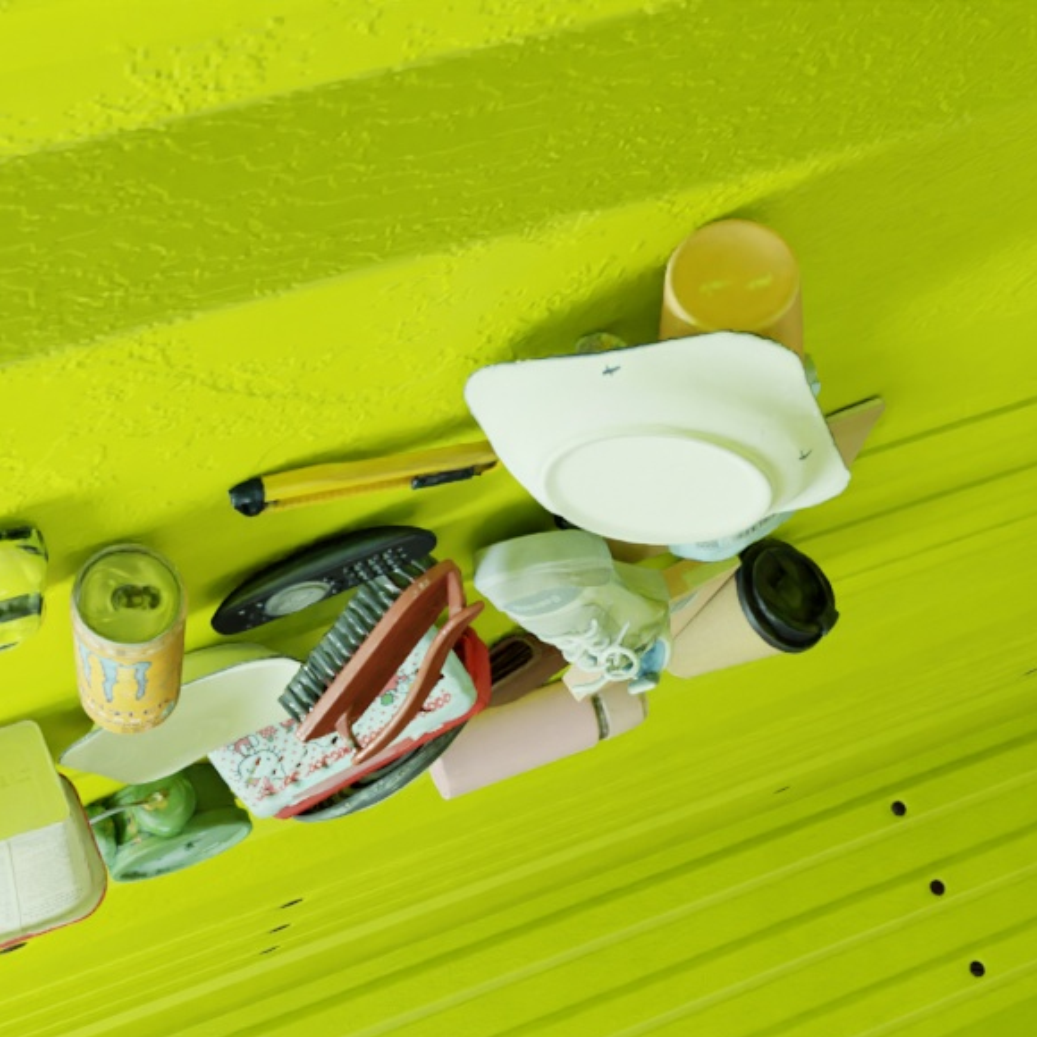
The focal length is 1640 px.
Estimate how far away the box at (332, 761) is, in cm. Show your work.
Edge pixels: (239, 800), (484, 663)
True size across the line of sight ≈ 19.7 cm
Size in pixels = sqrt((484 - 239)^2 + (800 - 663)^2) = 281 px
Depth = focal length * true size / size in pixels = 1640 * 19.7 / 281 = 115.0 cm
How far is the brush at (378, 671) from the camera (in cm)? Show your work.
Edge pixels: (457, 565), (302, 742)
True size across the line of sight ≈ 14.2 cm
Size in pixels = sqrt((457 - 302)^2 + (742 - 565)^2) = 235 px
Depth = focal length * true size / size in pixels = 1640 * 14.2 / 235 = 99.1 cm
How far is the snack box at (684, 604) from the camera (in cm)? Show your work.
Edge pixels: (563, 680), (735, 560)
True size across the line of sight ≈ 16.1 cm
Size in pixels = sqrt((735 - 563)^2 + (680 - 560)^2) = 210 px
Depth = focal length * true size / size in pixels = 1640 * 16.1 / 210 = 125.7 cm
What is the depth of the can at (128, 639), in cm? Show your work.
Edge pixels: (128, 543), (128, 733)
True size across the line of sight ≈ 10.0 cm
Size in pixels = 733 - 543 = 190 px
Depth = focal length * true size / size in pixels = 1640 * 10.0 / 190 = 86.3 cm
